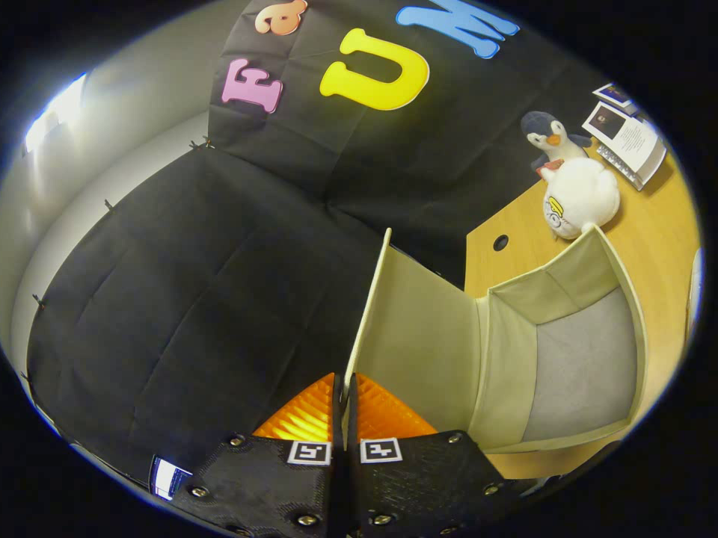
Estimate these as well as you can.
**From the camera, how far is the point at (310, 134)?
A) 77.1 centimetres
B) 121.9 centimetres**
A) 77.1 centimetres

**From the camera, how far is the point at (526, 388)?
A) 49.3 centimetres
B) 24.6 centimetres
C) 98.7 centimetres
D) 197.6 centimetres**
B) 24.6 centimetres

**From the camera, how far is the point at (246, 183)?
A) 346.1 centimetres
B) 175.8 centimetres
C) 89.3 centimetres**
C) 89.3 centimetres

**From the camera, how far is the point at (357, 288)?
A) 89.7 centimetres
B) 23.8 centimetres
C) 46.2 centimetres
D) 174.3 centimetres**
A) 89.7 centimetres

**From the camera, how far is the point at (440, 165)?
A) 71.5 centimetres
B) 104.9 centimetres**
A) 71.5 centimetres

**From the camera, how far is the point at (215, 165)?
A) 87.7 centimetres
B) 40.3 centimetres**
A) 87.7 centimetres

